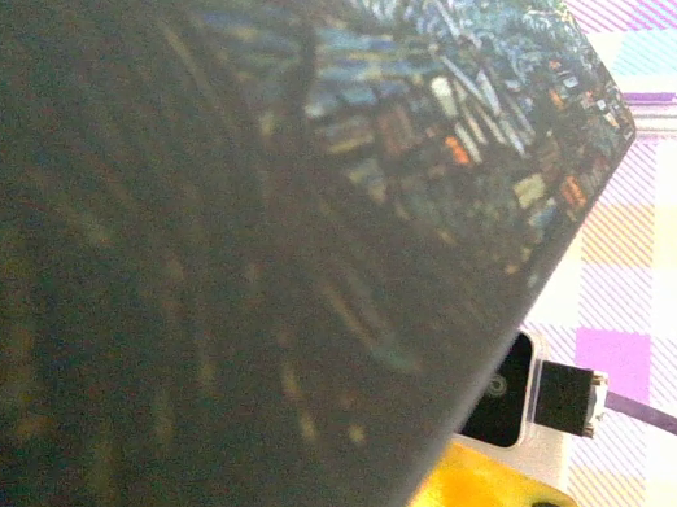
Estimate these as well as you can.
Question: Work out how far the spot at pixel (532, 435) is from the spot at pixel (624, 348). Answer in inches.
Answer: 23.2

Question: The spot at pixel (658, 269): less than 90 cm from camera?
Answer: yes

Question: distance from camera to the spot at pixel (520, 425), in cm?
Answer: 17.5

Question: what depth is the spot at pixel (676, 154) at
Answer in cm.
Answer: 71.6

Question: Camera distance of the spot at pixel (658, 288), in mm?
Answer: 684

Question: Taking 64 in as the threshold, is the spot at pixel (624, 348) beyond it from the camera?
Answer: no

